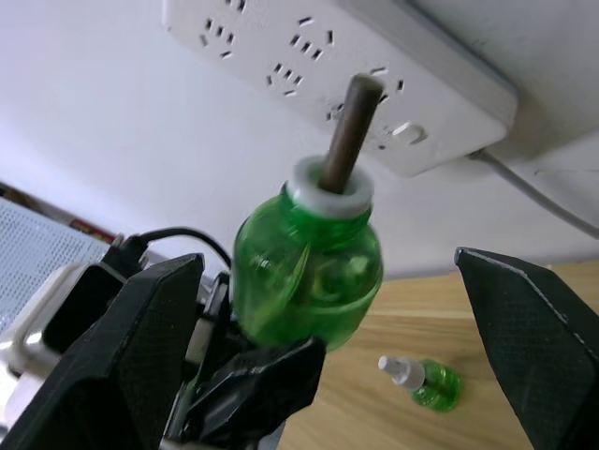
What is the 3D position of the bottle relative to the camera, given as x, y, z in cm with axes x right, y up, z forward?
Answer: (13.1, -15.5, 35.3)
